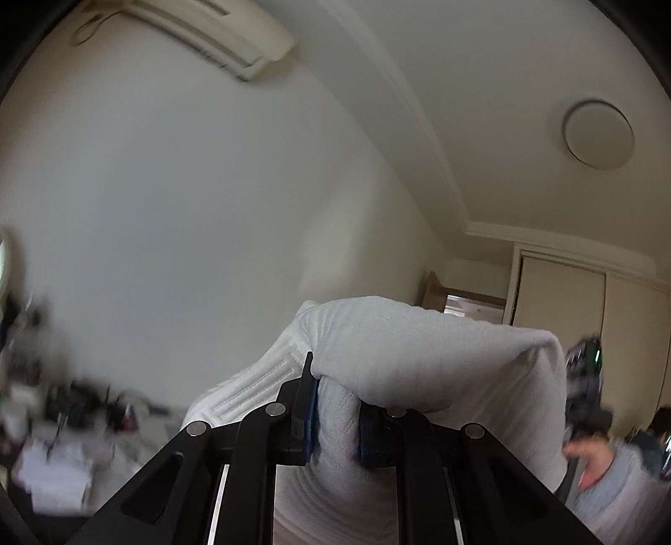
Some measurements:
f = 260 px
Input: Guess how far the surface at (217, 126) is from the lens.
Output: 72.8 centimeters
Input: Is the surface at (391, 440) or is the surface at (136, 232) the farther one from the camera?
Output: the surface at (136, 232)
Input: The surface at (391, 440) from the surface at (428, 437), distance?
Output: 1.3 centimeters
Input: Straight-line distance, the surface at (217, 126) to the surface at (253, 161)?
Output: 21.2 centimeters
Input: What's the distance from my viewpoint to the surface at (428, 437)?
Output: 6.4 centimeters
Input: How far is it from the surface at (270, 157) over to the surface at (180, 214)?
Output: 44.0 centimeters
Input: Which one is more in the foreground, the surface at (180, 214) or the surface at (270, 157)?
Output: the surface at (180, 214)
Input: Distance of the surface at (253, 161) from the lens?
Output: 88.8 centimeters
